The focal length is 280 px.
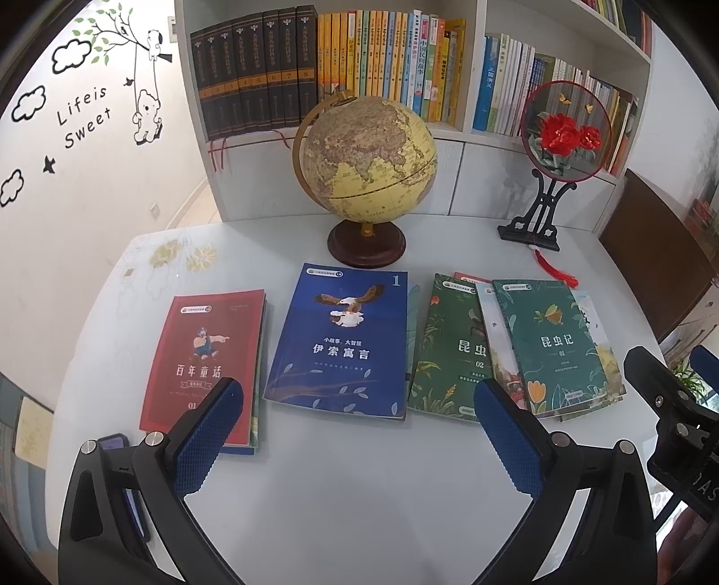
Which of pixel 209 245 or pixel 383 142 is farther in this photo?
pixel 209 245

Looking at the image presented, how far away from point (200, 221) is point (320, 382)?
6.859 ft

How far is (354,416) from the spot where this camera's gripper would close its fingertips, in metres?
0.197

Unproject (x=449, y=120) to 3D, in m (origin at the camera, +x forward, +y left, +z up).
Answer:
(0.434, -0.181, 0.350)

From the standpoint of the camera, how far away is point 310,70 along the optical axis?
1.100ft

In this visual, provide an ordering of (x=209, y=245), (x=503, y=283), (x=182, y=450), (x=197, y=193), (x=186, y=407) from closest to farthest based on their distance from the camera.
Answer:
(x=182, y=450)
(x=186, y=407)
(x=503, y=283)
(x=209, y=245)
(x=197, y=193)

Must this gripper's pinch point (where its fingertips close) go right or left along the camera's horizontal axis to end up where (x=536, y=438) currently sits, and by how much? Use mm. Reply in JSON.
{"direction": "right", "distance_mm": 54}

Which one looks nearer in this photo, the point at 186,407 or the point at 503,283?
the point at 186,407

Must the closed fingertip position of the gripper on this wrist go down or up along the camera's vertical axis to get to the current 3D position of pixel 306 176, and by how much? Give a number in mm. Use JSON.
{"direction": "up", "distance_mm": 202}

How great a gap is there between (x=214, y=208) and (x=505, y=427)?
240.7 cm

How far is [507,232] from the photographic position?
0.509 meters

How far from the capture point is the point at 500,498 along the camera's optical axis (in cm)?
22.4

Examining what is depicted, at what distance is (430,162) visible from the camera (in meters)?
0.313

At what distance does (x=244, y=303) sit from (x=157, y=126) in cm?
204.6

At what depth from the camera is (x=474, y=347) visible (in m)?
0.348

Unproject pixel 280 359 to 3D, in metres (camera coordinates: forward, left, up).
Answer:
(0.333, 0.096, -0.075)

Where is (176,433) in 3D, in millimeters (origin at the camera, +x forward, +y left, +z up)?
(65, 56, -42)

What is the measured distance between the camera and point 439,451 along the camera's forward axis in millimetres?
271

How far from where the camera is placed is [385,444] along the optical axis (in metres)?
0.279

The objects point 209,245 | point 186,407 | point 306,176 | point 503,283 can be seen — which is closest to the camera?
point 186,407

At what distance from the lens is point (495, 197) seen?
519 millimetres

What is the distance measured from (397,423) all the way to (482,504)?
148mm

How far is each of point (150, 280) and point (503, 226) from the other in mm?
747

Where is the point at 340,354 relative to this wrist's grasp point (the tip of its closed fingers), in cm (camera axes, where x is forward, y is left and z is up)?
(21.0, 2.0, -3.3)

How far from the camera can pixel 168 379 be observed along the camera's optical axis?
0.297 m

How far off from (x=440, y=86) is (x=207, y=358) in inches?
23.47

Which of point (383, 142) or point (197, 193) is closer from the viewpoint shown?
point (383, 142)
